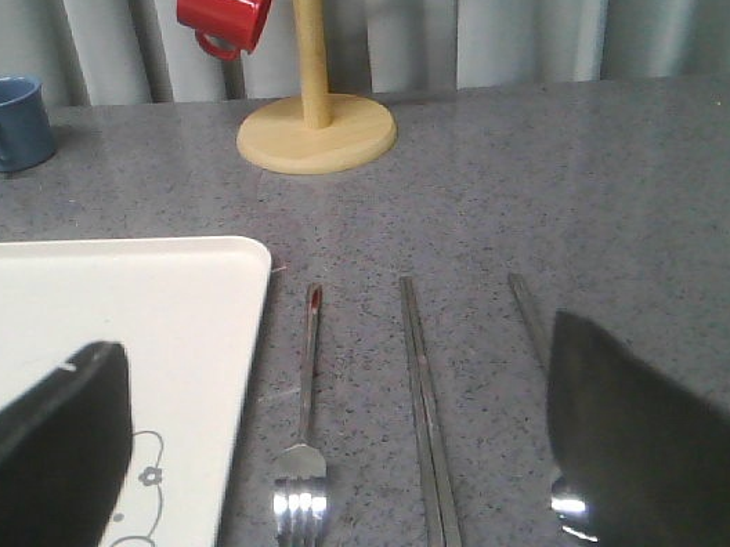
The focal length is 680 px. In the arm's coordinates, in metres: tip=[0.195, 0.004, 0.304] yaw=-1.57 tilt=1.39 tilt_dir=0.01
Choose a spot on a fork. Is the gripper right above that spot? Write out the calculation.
Fork: at (299, 485)
Spot straight below the gripper: below the image
Gap right in the image ≈ -0.040 m
Gap up in the image ≈ 0.124 m
Image right, in the arm's axes = (cos(yaw), sin(yaw)) = (cos(-1.57), sin(-1.57)) = (0.001, -1.000)
Image up, in the arm's axes = (-sin(yaw), cos(yaw)) = (1.000, 0.001)
Move = gap right × image right + gap up × image up = -0.040 × (0.001, -1.000) + 0.124 × (1.000, 0.001) = (0.124, 0.040) m
Target = tip + move = (0.195, 0.004) + (0.124, 0.040) = (0.319, 0.044) m
Distance to move = √(0.124² + 0.040²) = 0.130 m
Lined up (within 0.02 m)? 0.130 ≥ 0.02, so no
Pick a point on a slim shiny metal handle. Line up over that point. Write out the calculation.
Slim shiny metal handle: at (314, 292)
Spot straight below the gripper: below the image
Gap right in the image ≈ -0.036 m
Gap up in the image ≈ 0.269 m
Image right, in the arm's axes = (cos(yaw), sin(yaw)) = (cos(-1.57), sin(-1.57)) = (0.001, -1.000)
Image up, in the arm's axes = (-sin(yaw), cos(yaw)) = (1.000, 0.001)
Move = gap right × image right + gap up × image up = -0.036 × (0.001, -1.000) + 0.269 × (1.000, 0.001) = (0.269, 0.036) m
Target = tip + move = (0.195, 0.004) + (0.269, 0.036) = (0.464, 0.040) m
Distance to move = √(0.269² + 0.036²) = 0.271 m
Lined up already (within 0.02 m)? 0.271 ≥ 0.02, so no
